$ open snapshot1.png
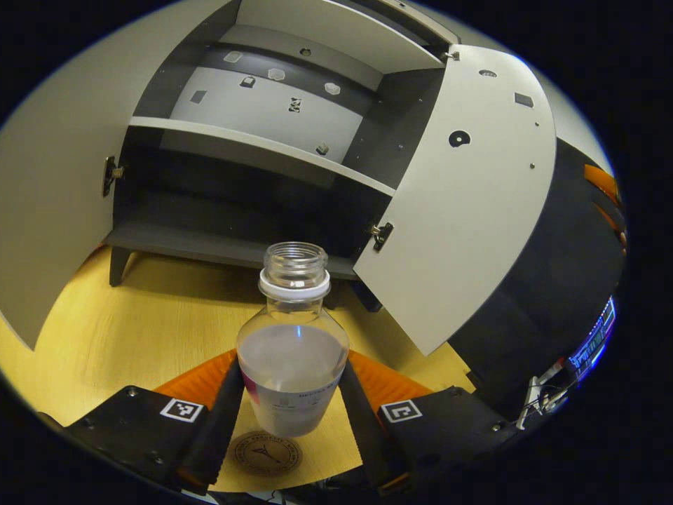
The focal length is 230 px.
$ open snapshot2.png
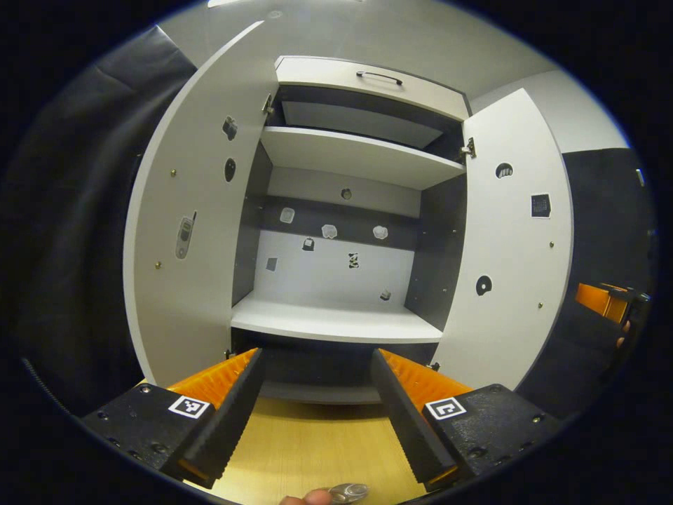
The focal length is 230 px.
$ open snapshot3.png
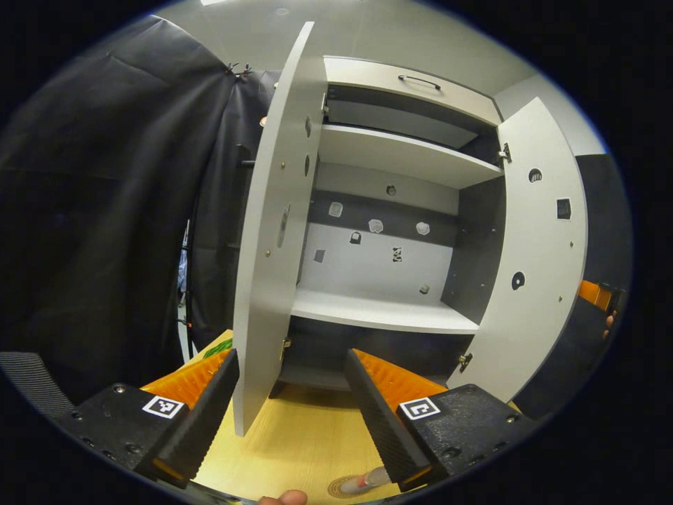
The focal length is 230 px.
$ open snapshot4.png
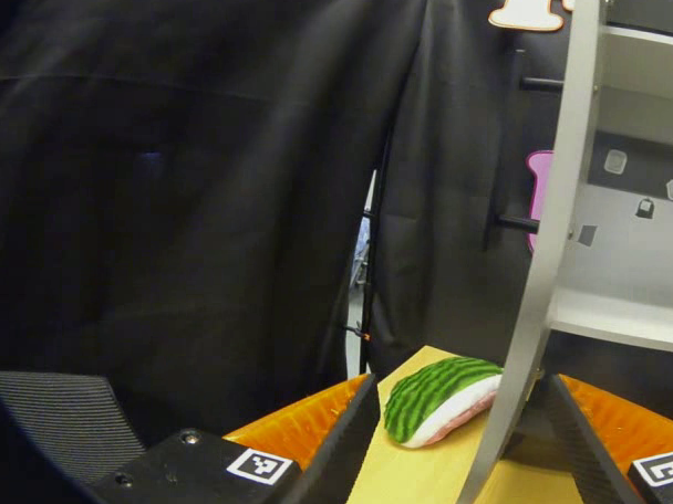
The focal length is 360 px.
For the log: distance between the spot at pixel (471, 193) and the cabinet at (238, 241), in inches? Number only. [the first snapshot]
13.6
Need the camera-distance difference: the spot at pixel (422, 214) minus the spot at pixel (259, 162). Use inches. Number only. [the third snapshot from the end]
7.0
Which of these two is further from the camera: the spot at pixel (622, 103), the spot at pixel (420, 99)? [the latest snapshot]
spot at pixel (420, 99)
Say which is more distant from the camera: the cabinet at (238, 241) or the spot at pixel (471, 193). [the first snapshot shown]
cabinet at (238, 241)
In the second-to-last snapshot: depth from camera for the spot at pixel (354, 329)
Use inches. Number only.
25.5
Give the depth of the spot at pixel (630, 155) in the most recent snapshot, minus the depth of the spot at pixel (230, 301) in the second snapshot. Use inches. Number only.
2.9
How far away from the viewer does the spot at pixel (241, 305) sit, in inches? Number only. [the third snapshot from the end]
18.3
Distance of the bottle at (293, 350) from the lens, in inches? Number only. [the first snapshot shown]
3.7
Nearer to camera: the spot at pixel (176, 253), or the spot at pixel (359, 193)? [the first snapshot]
spot at pixel (176, 253)
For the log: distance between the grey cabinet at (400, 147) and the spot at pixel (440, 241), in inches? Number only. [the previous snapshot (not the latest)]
14.3
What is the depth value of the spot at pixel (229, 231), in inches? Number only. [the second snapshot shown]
12.8
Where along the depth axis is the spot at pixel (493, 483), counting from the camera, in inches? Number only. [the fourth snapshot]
14.8
